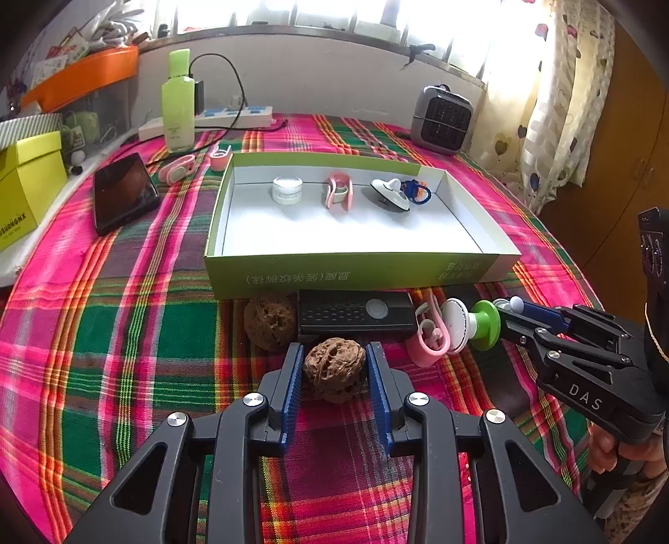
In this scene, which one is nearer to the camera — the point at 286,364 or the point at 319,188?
the point at 286,364

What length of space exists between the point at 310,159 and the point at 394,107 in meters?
0.506

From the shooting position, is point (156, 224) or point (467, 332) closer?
point (467, 332)

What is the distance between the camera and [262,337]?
12.6cm

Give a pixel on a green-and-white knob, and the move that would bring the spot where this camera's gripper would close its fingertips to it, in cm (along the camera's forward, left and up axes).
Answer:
[475, 324], offset (0.5, -8.4, 1.1)

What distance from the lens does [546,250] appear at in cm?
27.8

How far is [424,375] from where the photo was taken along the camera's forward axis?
0.455ft

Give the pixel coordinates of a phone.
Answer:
(123, 193)

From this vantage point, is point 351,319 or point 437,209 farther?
point 437,209

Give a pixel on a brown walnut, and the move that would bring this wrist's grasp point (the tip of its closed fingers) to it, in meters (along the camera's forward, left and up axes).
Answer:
(334, 372), offset (-0.028, 0.000, -0.002)

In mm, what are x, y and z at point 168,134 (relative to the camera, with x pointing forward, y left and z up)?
(256, 229, 206)

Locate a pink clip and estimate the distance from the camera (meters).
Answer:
(429, 341), 0.142 meters

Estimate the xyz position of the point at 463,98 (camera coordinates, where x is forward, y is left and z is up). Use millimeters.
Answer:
(353, -247, 356)

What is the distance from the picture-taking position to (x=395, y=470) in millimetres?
101

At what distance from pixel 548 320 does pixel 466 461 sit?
112 mm

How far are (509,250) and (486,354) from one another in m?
0.103

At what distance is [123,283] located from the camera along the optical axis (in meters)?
0.140

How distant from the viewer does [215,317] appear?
5.54 inches

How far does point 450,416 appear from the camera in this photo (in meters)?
0.067

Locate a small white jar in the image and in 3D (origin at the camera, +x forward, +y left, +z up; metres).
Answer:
(288,190), at (0.209, 0.040, 0.081)

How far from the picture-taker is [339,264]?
0.141 meters

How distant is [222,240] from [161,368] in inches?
3.82

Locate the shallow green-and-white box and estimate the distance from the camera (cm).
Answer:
(355, 273), 15.1 cm
